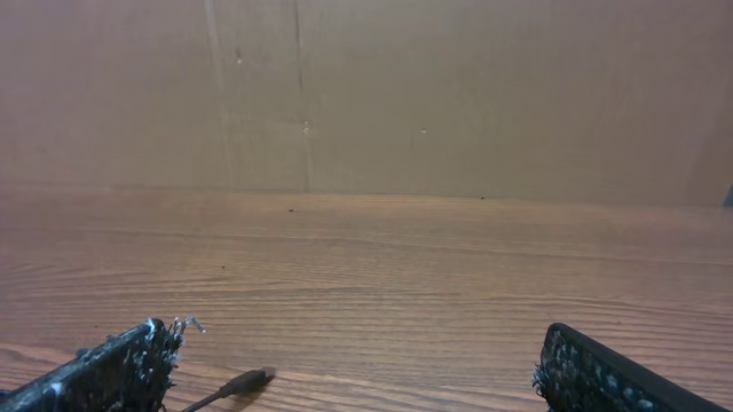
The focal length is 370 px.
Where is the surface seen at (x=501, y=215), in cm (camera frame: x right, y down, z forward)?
(20.7, 1.8, 56.0)

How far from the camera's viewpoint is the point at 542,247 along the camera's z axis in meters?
0.474

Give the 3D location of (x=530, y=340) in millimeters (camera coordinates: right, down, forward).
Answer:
(152, 124, 335)

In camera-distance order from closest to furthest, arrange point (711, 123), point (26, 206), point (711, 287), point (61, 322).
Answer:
point (61, 322)
point (711, 287)
point (711, 123)
point (26, 206)

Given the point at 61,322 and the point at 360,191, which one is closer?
the point at 61,322

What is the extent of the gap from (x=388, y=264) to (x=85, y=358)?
0.391 meters

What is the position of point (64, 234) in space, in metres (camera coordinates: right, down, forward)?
(-0.437, 0.044, 0.538)

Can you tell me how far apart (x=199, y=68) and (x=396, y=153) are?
0.349 m

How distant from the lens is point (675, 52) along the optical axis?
50.5 cm

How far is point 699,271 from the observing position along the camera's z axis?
1.383ft

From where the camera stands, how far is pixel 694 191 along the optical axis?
57.3 centimetres

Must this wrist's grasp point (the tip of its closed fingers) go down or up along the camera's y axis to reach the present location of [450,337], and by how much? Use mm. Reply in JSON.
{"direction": "down", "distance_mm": 88}

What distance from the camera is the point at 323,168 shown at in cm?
64.0

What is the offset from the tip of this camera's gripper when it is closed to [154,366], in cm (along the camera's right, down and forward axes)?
(-4.8, 0.2, -1.1)

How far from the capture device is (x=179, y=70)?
1.981 ft

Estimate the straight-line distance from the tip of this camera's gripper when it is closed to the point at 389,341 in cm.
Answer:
26.1

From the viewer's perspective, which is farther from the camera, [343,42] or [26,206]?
[26,206]

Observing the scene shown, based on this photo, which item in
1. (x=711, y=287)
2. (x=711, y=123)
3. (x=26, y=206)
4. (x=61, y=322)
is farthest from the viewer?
(x=26, y=206)

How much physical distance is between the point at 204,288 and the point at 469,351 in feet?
0.939

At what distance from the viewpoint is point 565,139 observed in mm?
569

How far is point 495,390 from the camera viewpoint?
289 millimetres

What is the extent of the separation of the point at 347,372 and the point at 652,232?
0.464 metres

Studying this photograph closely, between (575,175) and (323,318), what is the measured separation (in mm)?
465

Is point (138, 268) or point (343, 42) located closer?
point (138, 268)

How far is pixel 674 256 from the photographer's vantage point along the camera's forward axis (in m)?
0.449

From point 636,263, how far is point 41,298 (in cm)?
68.0

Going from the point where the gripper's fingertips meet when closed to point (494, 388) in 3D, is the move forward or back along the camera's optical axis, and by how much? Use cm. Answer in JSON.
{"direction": "forward", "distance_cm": 19.7}
